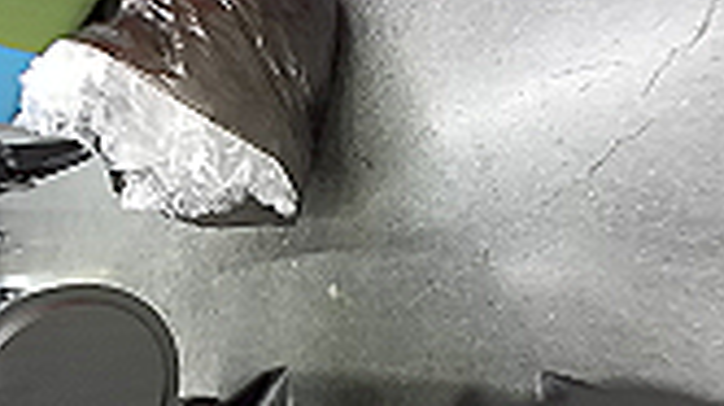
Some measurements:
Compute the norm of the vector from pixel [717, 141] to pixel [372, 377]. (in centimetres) 40.1 centimetres
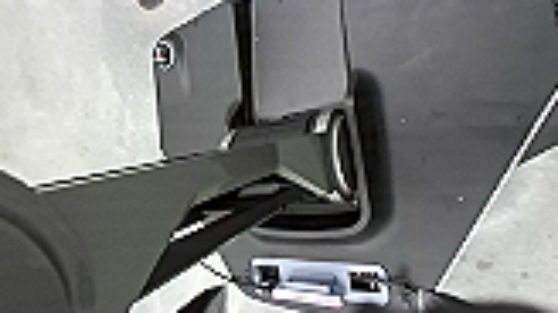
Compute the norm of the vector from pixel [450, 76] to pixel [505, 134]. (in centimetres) 8.9 centimetres
